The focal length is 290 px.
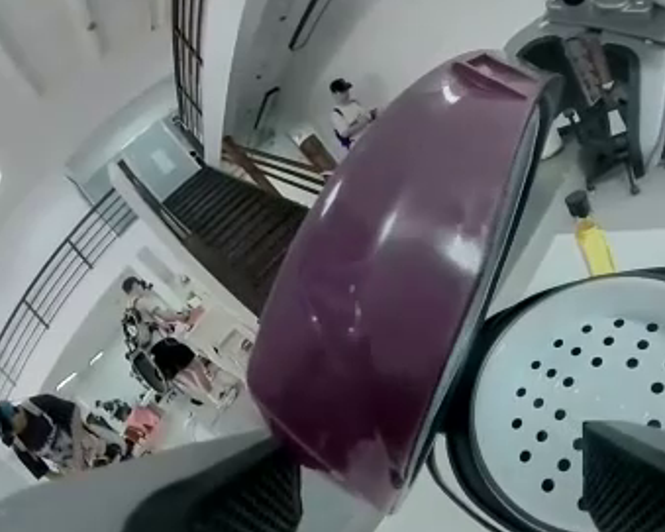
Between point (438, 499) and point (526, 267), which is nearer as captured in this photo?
point (438, 499)

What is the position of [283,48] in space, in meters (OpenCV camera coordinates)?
(-0.768, -2.669, 3.401)

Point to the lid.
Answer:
(393, 281)

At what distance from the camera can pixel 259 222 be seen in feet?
14.131

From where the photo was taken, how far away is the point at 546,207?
1430 millimetres

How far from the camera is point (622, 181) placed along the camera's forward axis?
1342mm

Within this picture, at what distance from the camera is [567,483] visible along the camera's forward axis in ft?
0.470

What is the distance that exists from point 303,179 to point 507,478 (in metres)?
3.612

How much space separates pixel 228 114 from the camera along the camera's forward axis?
3.805m

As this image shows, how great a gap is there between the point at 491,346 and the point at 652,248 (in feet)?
1.384

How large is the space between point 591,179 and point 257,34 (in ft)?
11.317

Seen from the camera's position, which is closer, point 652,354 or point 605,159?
point 652,354

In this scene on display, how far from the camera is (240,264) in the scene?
412.2 centimetres

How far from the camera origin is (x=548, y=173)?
1.698 meters

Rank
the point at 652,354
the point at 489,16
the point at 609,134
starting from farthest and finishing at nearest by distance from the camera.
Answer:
the point at 489,16, the point at 609,134, the point at 652,354

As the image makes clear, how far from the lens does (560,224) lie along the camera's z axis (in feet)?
4.536

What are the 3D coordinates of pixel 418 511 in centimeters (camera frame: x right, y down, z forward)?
(10.4, 37.6, 35.6)

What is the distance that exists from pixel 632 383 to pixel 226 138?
513.0 cm
